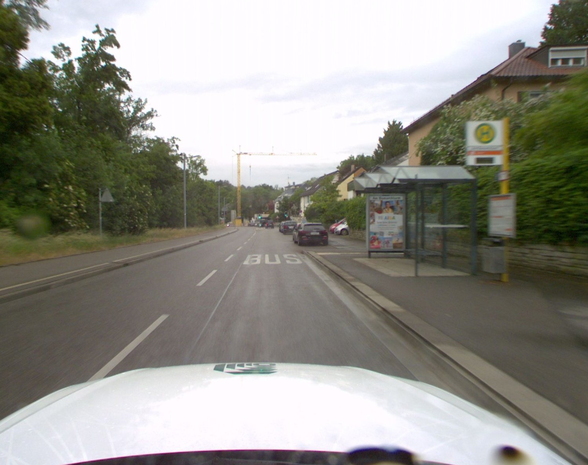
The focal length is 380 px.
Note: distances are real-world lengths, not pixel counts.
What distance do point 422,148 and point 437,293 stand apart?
11164 mm

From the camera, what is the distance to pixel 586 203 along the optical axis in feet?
29.3

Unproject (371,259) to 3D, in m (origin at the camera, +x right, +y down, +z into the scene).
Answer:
(2.55, 0.90, 13.79)

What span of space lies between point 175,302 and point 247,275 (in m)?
3.99

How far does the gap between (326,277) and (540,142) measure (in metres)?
7.88

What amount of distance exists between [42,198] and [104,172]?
8881mm

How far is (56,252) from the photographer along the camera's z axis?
13898mm

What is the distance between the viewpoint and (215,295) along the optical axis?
25.4ft

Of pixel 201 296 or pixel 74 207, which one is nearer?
pixel 201 296

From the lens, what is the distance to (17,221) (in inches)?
555

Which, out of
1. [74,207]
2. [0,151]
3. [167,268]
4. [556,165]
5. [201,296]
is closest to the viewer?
[201,296]

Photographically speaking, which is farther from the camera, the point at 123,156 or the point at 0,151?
the point at 123,156

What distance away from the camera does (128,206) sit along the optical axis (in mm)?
26019

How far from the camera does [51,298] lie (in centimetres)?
696

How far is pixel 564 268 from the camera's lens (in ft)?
32.6

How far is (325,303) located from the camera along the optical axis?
716cm

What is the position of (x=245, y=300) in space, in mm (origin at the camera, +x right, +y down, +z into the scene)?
(-1005, 1298, 7330)

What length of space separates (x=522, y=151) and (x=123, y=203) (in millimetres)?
23193

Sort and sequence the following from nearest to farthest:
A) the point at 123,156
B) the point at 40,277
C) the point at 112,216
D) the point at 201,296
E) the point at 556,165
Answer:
the point at 201,296
the point at 40,277
the point at 556,165
the point at 112,216
the point at 123,156

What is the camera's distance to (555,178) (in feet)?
31.8

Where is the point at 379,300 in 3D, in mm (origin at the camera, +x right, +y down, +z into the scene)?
(1345, 1105, 6643)

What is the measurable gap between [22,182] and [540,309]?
1847 cm

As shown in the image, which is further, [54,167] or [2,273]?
[54,167]
